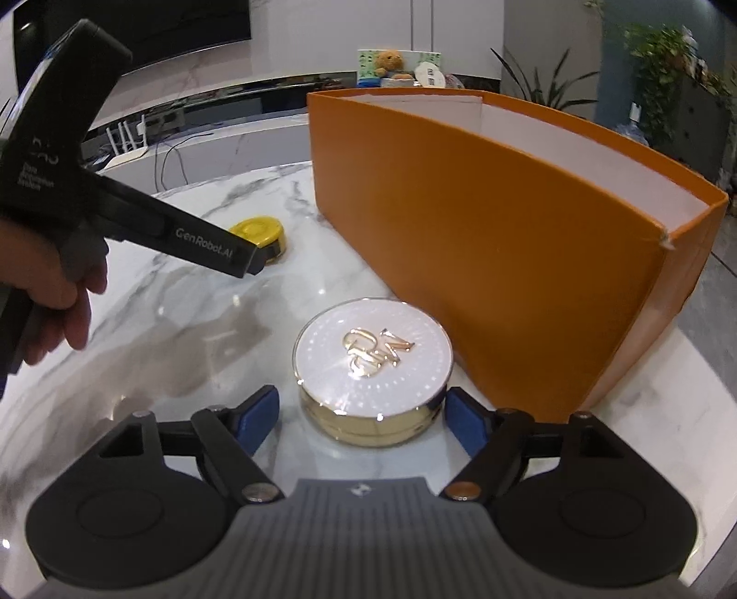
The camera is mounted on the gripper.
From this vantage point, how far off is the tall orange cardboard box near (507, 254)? About 12.0 cm.
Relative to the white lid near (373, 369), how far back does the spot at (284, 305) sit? It's 8.0 cm deeper.
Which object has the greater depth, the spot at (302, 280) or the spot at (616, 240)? The spot at (302, 280) is the more distant one.
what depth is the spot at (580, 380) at I'd say 10.1 cm.
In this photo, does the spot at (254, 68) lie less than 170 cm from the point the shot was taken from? Yes.
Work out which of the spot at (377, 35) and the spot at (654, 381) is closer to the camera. the spot at (654, 381)
